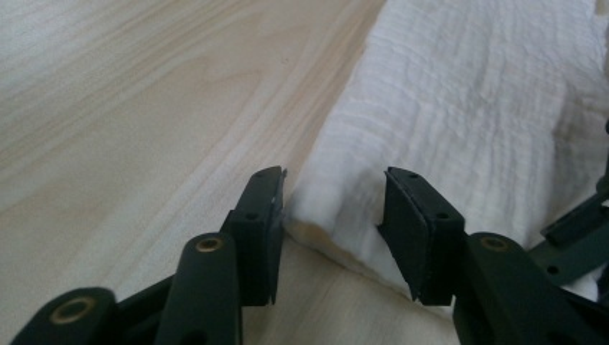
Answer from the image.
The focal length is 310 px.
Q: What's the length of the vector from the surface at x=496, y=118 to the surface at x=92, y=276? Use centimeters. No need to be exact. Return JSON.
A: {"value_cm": 18}
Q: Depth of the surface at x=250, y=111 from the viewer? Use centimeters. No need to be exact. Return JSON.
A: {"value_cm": 13}
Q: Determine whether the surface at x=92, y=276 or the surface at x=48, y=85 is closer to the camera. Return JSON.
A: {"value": "surface at x=92, y=276"}
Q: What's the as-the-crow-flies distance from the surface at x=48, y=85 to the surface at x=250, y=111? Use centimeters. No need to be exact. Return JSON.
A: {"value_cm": 7}
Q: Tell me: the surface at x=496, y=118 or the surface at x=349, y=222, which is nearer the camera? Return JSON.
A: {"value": "surface at x=349, y=222"}
